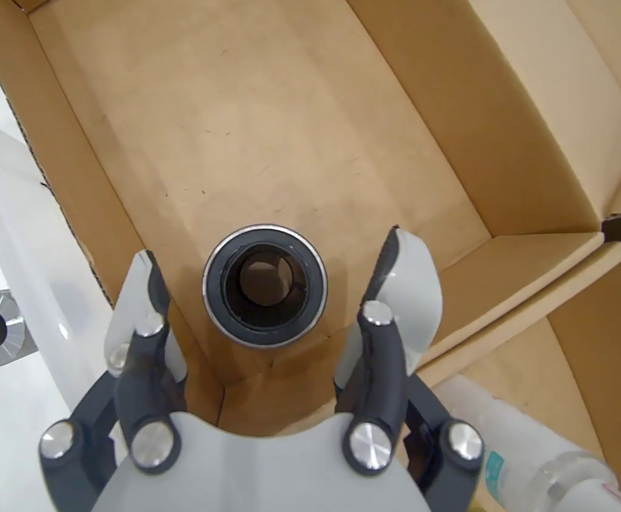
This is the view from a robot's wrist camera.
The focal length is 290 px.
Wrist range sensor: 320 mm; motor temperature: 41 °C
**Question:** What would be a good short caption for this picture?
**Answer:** Gripper above a dark ring in a cardboard box

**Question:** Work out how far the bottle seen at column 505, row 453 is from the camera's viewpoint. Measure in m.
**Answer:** 0.123

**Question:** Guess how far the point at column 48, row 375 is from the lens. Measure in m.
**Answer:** 0.167

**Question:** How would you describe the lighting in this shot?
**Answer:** Bright and fairly even, with soft shadows

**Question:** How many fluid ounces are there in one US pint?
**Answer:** There are 16 US fluid ounces in one US pint.

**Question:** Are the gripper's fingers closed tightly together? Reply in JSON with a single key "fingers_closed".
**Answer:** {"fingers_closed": false}

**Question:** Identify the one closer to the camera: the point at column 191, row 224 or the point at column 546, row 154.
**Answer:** point at column 546, row 154

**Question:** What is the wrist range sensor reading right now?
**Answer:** The wrist range sensor reads 320 mm.

